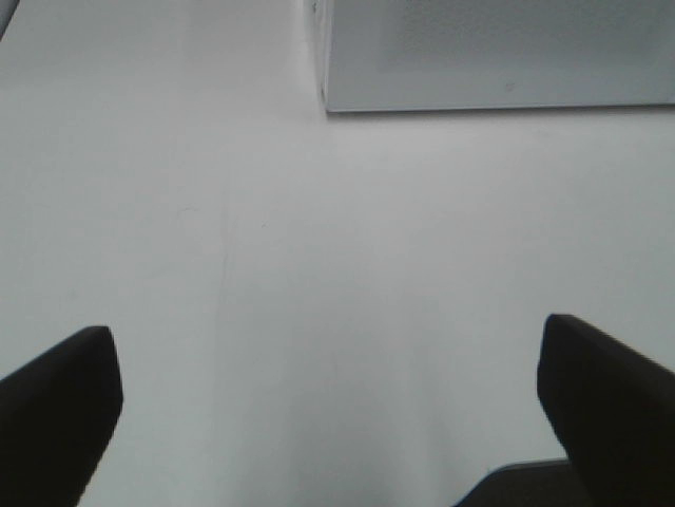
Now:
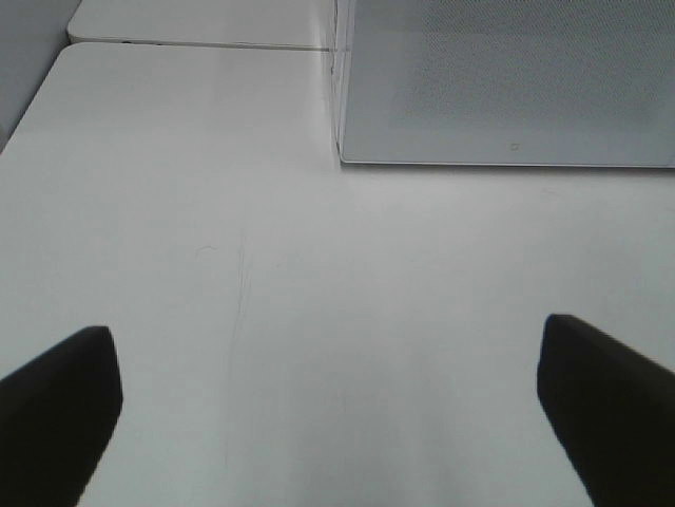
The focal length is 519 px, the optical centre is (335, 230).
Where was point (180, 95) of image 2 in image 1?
[152, 43]
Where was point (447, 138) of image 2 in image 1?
[438, 80]
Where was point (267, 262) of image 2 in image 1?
[254, 220]
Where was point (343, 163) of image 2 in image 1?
[329, 112]
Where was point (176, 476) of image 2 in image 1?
[172, 443]
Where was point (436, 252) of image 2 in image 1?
[429, 202]
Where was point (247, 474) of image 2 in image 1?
[244, 437]
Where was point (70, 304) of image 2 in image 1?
[49, 273]
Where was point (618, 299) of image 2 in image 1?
[616, 242]
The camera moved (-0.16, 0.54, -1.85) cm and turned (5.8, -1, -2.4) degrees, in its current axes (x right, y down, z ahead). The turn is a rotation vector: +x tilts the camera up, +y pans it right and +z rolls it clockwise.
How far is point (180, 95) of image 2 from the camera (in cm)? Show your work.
Same point in image 1: (152, 43)
Lens distortion: small
With the camera's turn undone = (152, 43) rotated by (-5.8, 1, 2.4) degrees = (174, 94)
Parallax in x = 174 − 180 = -6 px, too small to triangulate
Estimated depth ≈ 61.1 cm
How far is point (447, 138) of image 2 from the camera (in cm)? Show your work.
Same point in image 1: (438, 80)
Lens distortion: small
With the camera's turn undone = (438, 80) rotated by (-5.8, 1, 2.4) degrees = (450, 140)
Parallax in x = 450 − 447 = 3 px, too small to triangulate
Estimated depth ≈ 50.2 cm
